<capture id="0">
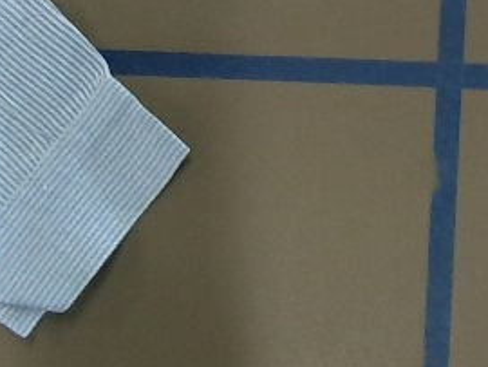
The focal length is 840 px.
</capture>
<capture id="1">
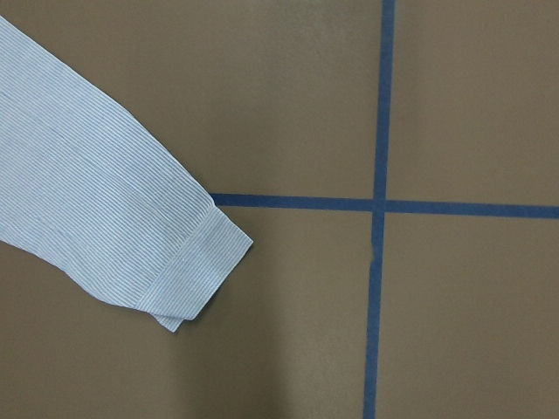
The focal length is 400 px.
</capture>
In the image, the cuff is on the left.
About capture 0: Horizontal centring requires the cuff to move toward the right.
